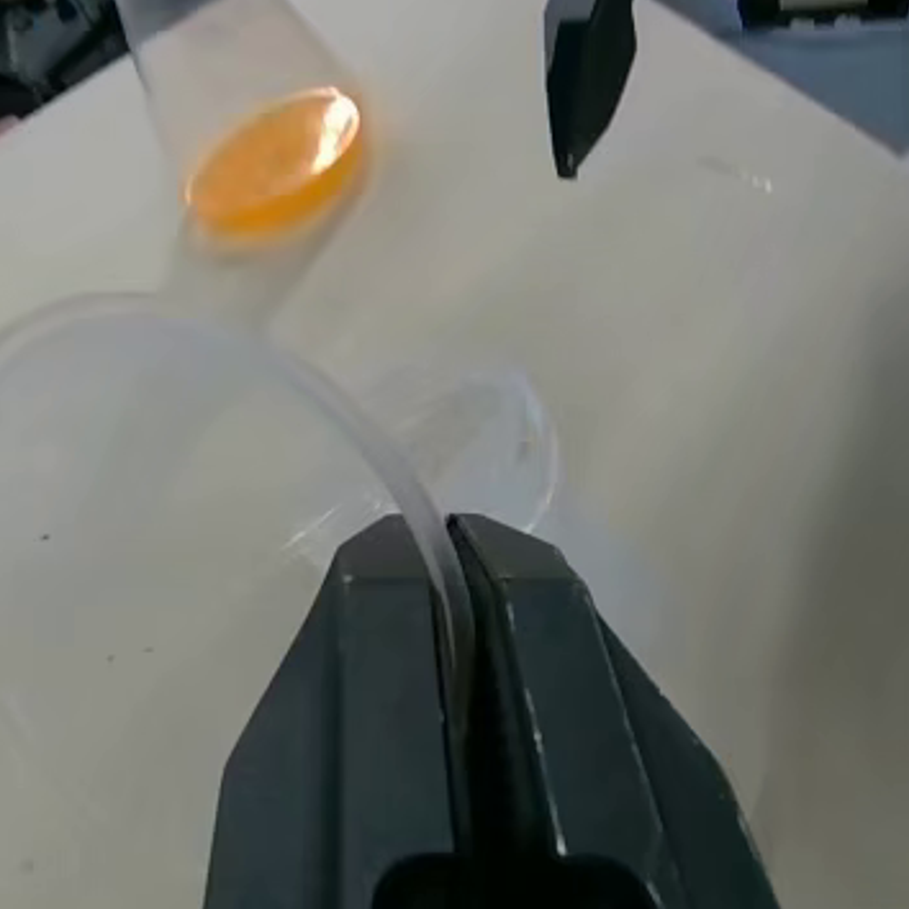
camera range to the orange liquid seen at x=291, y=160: 463 mm
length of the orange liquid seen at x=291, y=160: 93 mm
